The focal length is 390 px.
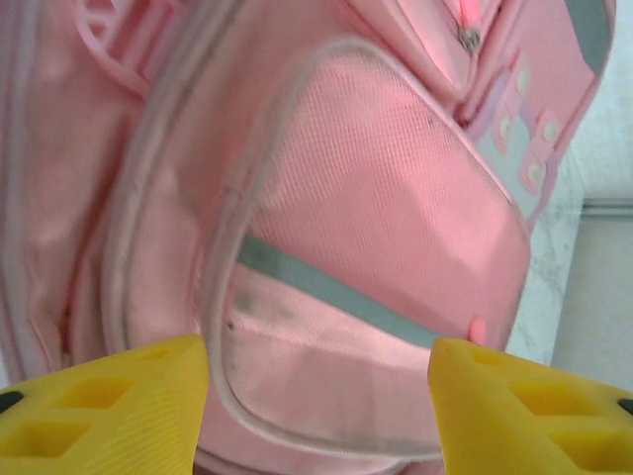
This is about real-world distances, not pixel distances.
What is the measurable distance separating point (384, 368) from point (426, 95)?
0.12 meters

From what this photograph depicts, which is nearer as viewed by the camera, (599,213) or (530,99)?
(530,99)

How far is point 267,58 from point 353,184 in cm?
5.4

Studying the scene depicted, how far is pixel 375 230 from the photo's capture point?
16.0cm

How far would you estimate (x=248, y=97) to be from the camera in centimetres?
13.3

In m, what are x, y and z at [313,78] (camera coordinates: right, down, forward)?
(-0.001, -0.053, 0.129)

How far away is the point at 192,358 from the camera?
0.277 feet

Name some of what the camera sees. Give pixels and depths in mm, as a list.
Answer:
- large pink fabric student bag [376, 198]: 159 mm

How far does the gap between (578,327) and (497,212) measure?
638 millimetres

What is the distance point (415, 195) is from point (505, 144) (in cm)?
10.7

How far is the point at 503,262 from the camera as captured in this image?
0.24 meters

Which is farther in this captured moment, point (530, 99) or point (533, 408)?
point (530, 99)

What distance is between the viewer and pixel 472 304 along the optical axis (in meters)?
0.23

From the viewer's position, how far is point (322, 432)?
5.73 inches

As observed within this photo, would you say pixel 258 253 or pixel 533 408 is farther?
pixel 258 253

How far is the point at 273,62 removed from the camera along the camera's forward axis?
0.442ft

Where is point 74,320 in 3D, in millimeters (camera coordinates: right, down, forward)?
(-75, 26, 120)

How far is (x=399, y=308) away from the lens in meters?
0.18
